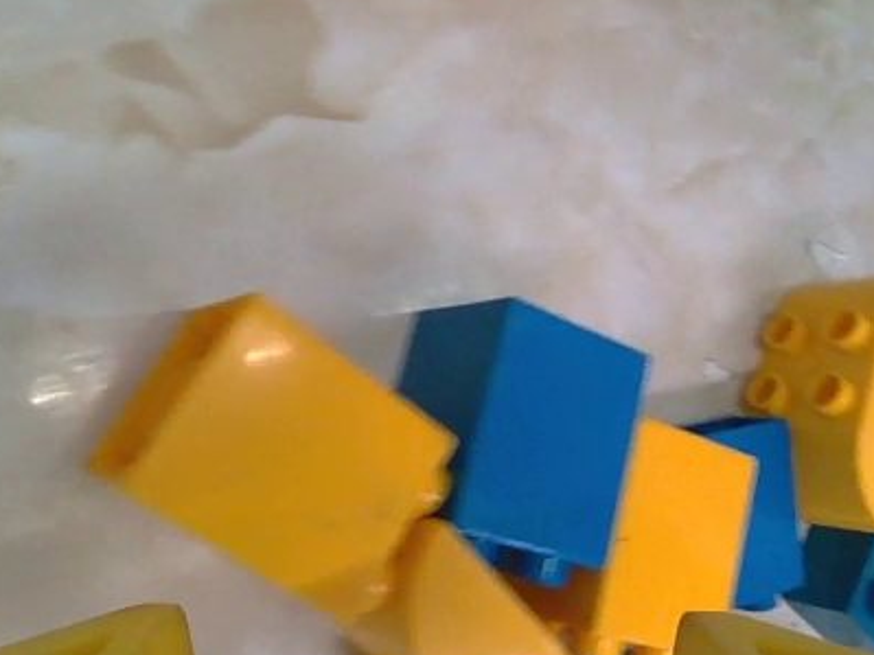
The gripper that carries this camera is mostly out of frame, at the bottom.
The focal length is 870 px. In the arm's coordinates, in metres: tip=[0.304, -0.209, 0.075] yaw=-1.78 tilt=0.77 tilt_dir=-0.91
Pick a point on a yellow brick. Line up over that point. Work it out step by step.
Yellow brick: at (846, 347)
Spot straight below the gripper: (316, 604)
Error right in the picture ≈ 0.129 m
Error up in the picture ≈ 0.043 m
Picture right, in the arm's axes = (cos(yaw), sin(yaw)) = (cos(-1.78), sin(-1.78)) = (-0.208, -0.978)
Picture up, in the arm's axes = (-sin(yaw), cos(yaw)) = (0.978, -0.208)
Move = error right × picture right + error up × picture up = 0.129 × (-0.208, -0.978) + 0.043 × (0.978, -0.208) = (0.015, -0.135) m
Goal = tip + move = (0.304, -0.209) + (0.015, -0.135) = (0.319, -0.344) m
Distance to move = √(0.015² + (-0.135)²) = 0.136 m
Lined up before moving (within 0.02 m)? 0.136 ≥ 0.02, so no
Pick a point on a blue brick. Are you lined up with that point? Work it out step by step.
Blue brick: at (535, 395)
Spot straight below the gripper: (316, 604)
Error right in the picture ≈ 0.037 m
Error up in the picture ≈ 0.029 m
Picture right, in the arm's axes = (cos(yaw), sin(yaw)) = (cos(-1.78), sin(-1.78)) = (-0.208, -0.978)
Picture up, in the arm's axes = (-sin(yaw), cos(yaw)) = (0.978, -0.208)
Move = error right × picture right + error up × picture up = 0.037 × (-0.208, -0.978) + 0.029 × (0.978, -0.208) = (0.021, -0.042) m
Goal = tip + move = (0.304, -0.209) + (0.021, -0.042) = (0.325, -0.251) m
Distance to move = √(0.021² + (-0.042)²) = 0.047 m
Lined up (within 0.02 m)? 0.047 ≥ 0.02, so no
